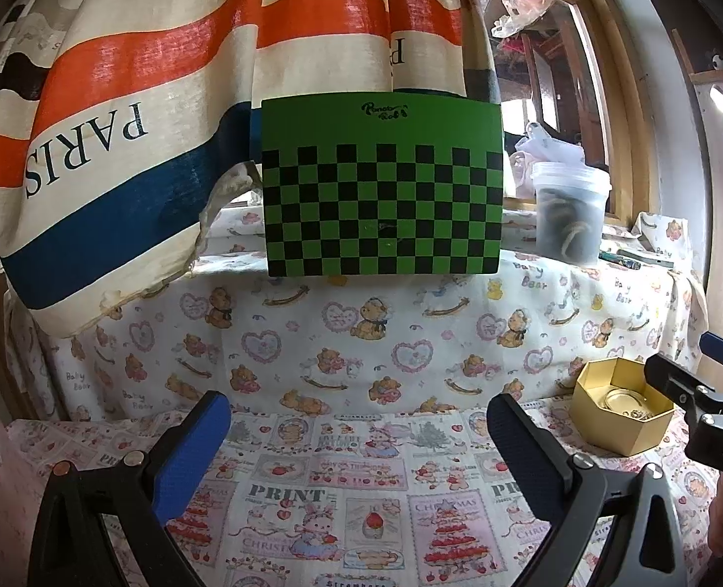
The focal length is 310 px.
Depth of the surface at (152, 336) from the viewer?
24.6 centimeters
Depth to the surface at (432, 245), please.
21.2 centimeters
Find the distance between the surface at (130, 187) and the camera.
18.6 centimeters
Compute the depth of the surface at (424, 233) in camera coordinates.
20.9 centimeters
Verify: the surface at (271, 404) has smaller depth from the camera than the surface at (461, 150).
no
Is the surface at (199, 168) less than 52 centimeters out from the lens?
yes
